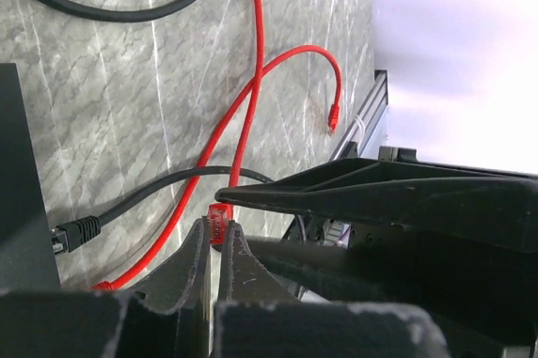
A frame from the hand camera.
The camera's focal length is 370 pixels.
Is a right pan the correct fix for the connector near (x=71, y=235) being off-centre?
Options: no | yes

no

If the red plug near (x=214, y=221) tows the connector behind it, which way is the pair heading in the image, left or right?
Options: left | right

right

